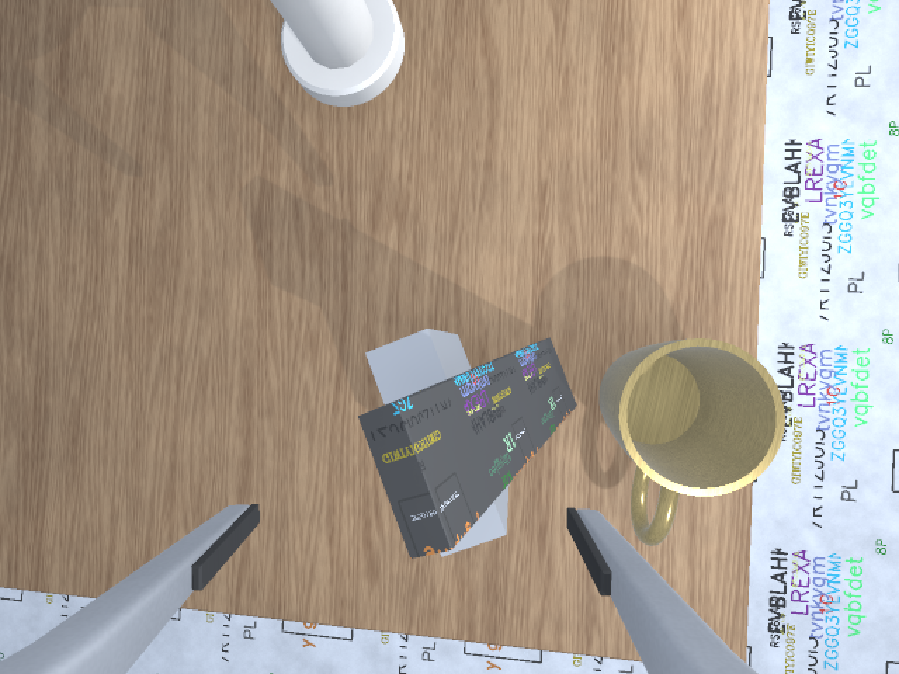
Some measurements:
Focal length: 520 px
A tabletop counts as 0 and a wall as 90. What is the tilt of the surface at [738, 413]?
87°

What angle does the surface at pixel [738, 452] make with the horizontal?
88°

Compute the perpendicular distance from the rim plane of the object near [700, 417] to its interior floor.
9 centimeters

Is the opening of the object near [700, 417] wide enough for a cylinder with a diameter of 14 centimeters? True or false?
false

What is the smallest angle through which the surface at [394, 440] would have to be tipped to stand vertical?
71°

